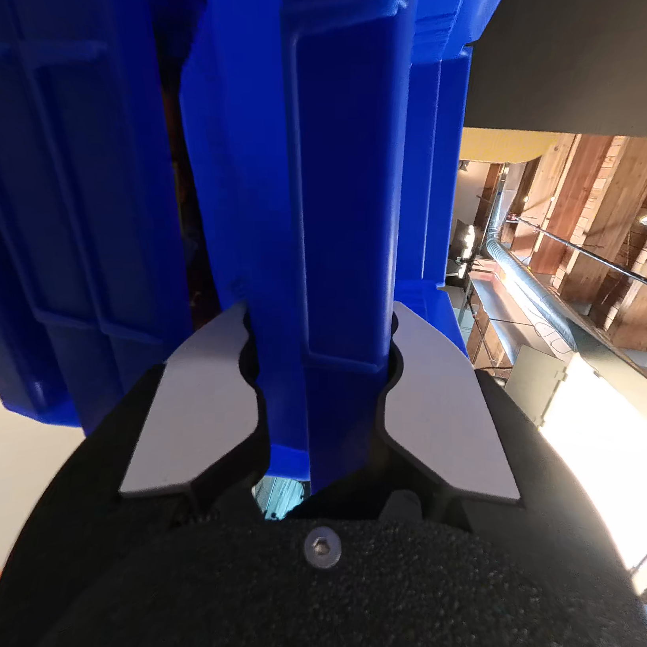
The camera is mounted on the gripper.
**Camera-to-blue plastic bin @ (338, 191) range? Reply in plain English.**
I'd say 71 mm.

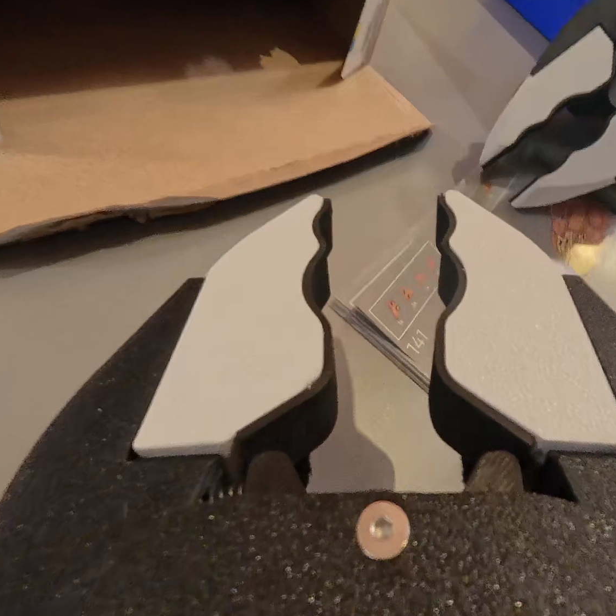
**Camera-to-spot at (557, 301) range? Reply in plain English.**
I'd say 80 mm.

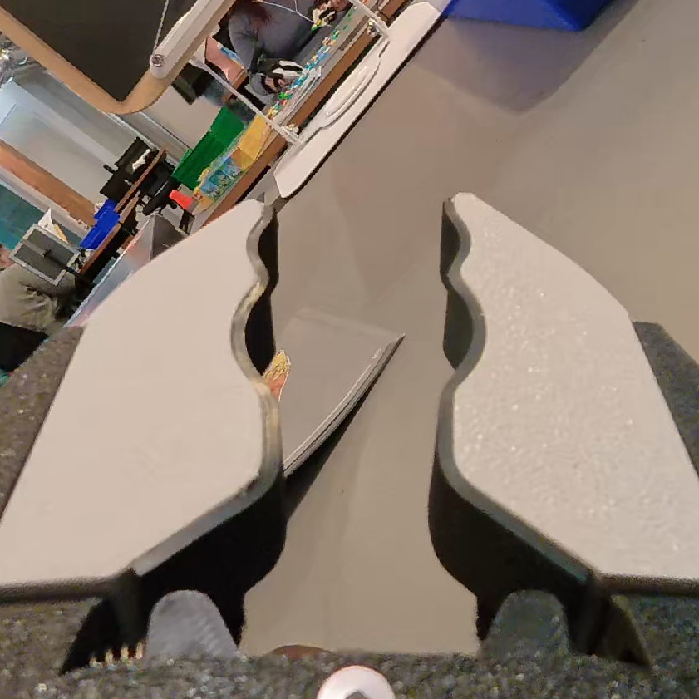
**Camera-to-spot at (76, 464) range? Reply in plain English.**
I'd say 77 mm.

